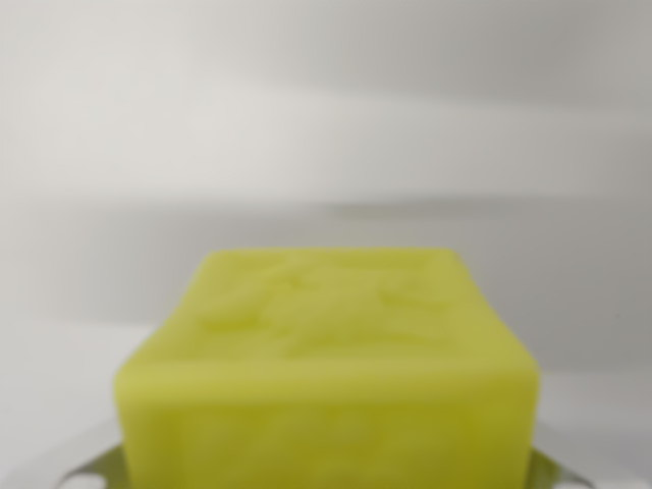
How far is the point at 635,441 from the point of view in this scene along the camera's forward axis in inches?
6.62

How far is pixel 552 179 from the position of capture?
148 mm

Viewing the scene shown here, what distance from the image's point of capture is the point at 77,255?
156 millimetres

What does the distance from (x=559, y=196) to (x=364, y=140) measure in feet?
0.192

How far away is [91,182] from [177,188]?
0.025m

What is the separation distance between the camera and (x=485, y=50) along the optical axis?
0.459 feet

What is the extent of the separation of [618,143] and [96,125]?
0.481ft

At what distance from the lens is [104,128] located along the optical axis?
0.146 m

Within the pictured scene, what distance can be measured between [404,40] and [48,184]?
10.9cm

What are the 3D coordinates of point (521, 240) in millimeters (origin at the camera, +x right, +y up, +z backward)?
(55, 2, -153)

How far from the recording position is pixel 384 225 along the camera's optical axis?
0.152 m

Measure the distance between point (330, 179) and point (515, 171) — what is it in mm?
53

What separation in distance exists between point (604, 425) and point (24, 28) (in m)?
0.208

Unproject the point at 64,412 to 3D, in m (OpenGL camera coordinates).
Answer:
(-0.087, -0.054, -0.169)

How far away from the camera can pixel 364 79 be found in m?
0.142

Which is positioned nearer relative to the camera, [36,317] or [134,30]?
[134,30]

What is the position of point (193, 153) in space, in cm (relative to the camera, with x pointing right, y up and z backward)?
(-4.0, 2.7, -14.8)

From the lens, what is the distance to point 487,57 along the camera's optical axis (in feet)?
0.461

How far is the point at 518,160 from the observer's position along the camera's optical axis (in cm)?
14.7
